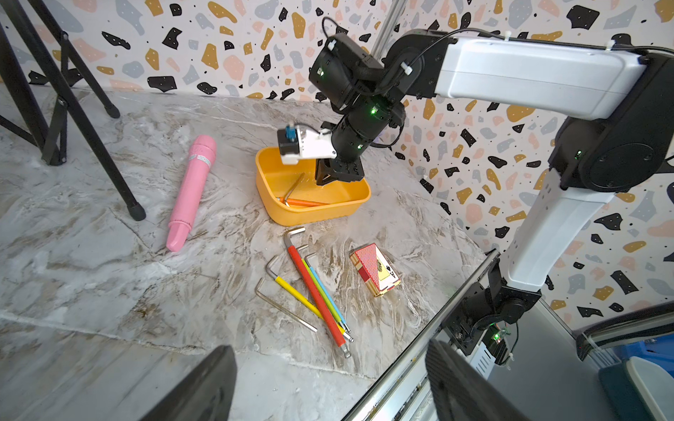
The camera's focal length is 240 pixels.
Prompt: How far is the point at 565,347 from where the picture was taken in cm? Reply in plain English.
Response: It's roughly 61.8 cm from the lens.

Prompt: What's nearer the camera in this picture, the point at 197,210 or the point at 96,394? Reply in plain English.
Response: the point at 96,394

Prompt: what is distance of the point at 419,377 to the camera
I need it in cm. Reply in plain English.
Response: Looks like 40.2 cm.

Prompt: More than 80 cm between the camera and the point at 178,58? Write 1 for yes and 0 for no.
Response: 0

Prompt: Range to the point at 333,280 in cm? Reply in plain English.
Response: Approximately 44.4 cm.

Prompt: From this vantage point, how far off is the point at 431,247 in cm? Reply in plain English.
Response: I'd say 63.0 cm.

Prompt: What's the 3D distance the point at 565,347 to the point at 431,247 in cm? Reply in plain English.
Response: Best guess: 42.1 cm.

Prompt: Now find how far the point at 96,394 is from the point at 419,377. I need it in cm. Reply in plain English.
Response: Approximately 43.4 cm.

